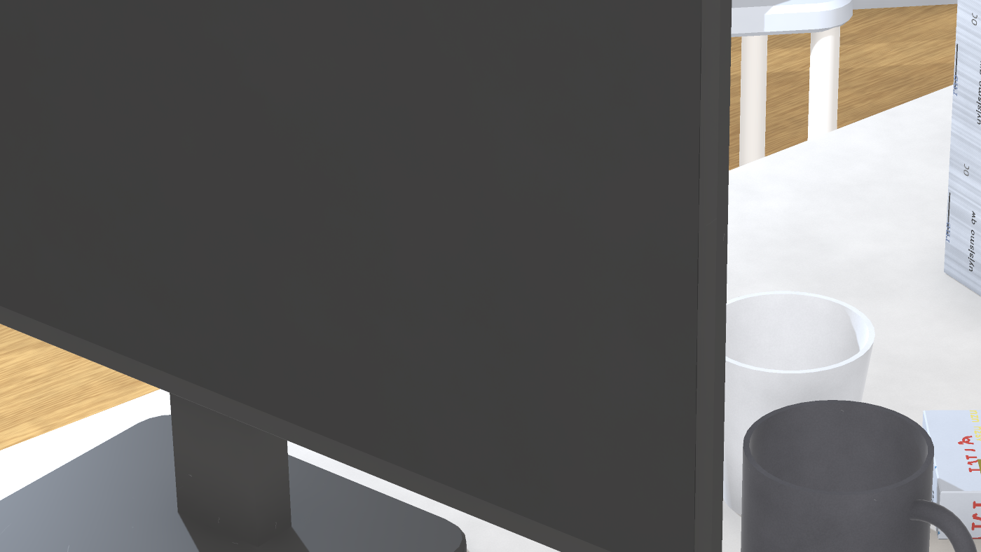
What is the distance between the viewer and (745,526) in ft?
5.242

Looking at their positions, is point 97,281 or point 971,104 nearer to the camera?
point 97,281

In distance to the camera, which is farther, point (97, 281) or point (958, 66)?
point (958, 66)

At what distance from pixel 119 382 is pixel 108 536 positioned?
1836 millimetres

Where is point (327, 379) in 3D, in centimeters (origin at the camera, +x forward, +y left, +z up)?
(157.3, 7.6, -4.8)

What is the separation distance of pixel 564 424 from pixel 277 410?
182mm

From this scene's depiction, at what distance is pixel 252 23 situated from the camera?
1.516 metres

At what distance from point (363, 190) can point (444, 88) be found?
0.080 metres

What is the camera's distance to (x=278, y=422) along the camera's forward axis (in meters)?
1.609

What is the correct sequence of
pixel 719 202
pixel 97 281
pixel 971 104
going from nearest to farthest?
pixel 719 202 < pixel 97 281 < pixel 971 104

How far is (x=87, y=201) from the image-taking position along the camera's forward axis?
1638 millimetres

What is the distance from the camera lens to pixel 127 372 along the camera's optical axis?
1669 mm

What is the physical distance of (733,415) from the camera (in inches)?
65.87

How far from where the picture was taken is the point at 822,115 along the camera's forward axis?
3.251 m

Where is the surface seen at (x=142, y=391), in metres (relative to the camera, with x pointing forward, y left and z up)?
(3.487, 0.362, -0.121)

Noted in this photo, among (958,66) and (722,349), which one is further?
(958,66)

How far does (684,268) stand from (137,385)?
2.148 m

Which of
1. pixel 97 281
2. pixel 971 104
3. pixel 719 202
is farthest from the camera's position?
pixel 971 104

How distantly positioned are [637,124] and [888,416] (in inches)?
11.62

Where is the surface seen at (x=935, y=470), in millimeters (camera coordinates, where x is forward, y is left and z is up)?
(1693, -224, -98)

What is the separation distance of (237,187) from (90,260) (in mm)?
125

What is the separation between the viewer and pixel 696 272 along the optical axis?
139.9cm

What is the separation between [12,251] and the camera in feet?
5.549
